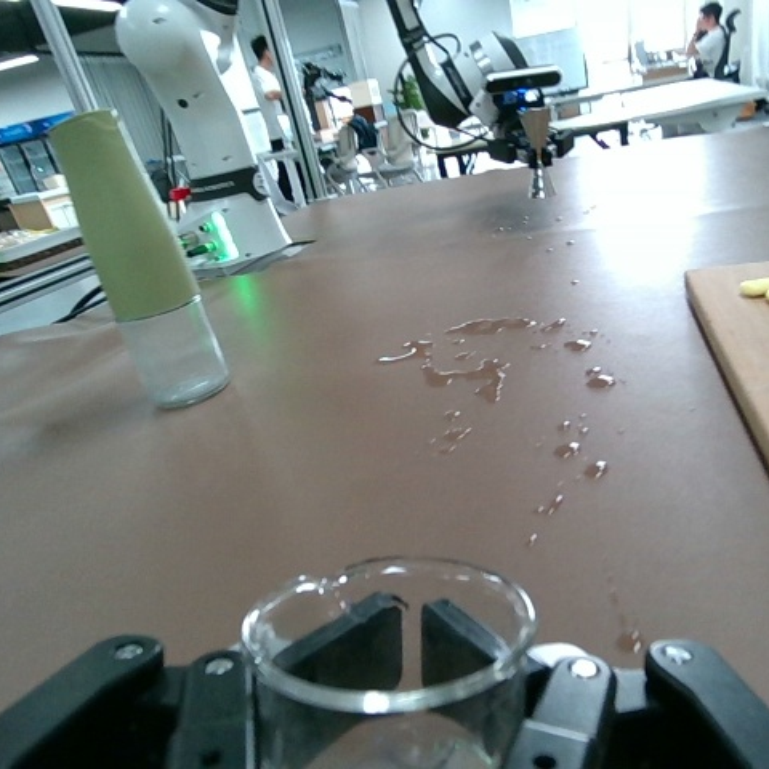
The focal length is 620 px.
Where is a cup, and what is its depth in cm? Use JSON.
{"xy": [388, 664], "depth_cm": 13.3}
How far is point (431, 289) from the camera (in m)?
0.71
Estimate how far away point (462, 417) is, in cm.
42.7
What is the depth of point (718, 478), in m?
0.32
